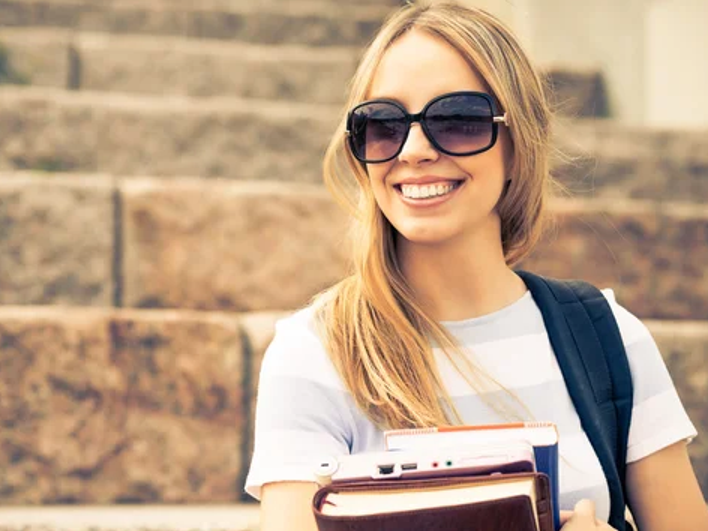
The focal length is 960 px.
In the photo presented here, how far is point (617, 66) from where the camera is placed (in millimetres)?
4671

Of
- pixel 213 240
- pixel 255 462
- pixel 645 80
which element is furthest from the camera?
pixel 645 80

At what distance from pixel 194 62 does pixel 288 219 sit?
4.99 ft

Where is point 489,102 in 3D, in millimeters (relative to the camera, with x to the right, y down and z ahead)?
(204, -245, 1460)

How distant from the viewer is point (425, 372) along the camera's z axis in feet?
4.74

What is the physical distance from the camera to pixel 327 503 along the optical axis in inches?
45.0

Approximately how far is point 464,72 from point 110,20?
12.3 ft

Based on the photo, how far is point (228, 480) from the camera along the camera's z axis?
245 cm

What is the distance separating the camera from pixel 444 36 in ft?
4.91

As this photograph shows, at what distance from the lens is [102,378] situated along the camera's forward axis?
95.4 inches

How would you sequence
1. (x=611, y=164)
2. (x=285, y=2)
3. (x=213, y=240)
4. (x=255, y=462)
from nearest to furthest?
(x=255, y=462) → (x=213, y=240) → (x=611, y=164) → (x=285, y=2)

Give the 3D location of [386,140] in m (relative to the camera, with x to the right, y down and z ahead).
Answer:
(0.05, -0.19, 1.47)

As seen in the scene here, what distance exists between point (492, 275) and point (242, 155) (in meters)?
2.13

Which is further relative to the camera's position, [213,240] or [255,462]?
[213,240]

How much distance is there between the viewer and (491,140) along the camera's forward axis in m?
1.46

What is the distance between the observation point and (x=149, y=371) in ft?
8.01

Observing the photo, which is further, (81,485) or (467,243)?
(81,485)

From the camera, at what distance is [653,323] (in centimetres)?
280

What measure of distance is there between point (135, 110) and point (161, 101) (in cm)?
16

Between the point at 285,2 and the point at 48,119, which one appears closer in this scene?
the point at 48,119

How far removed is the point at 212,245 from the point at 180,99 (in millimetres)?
1059

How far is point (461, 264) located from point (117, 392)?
119cm

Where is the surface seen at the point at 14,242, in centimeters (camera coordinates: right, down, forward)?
(-102, -7, 285)
